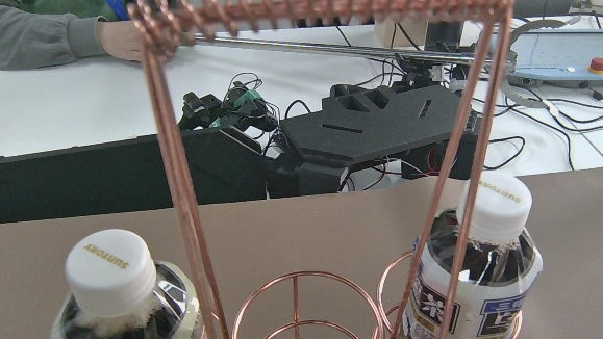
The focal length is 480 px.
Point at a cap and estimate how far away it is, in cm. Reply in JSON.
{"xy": [109, 267], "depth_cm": 18.6}
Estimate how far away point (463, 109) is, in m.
0.166
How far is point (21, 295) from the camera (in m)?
0.425
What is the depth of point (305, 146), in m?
0.560
